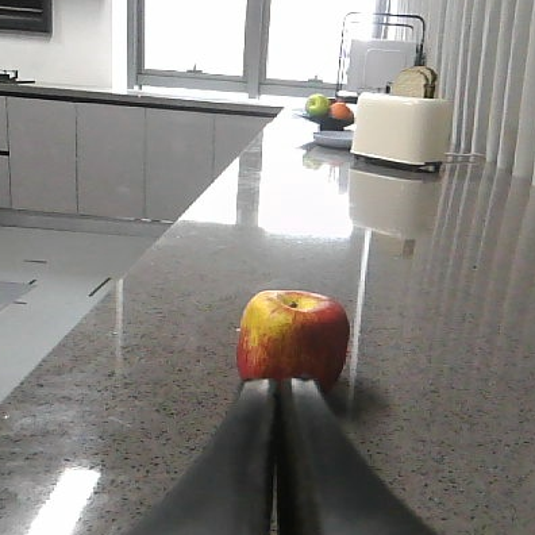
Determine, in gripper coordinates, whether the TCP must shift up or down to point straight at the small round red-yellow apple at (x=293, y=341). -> down
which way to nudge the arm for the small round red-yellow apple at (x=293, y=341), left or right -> right
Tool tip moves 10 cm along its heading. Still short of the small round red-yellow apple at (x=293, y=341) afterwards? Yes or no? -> yes
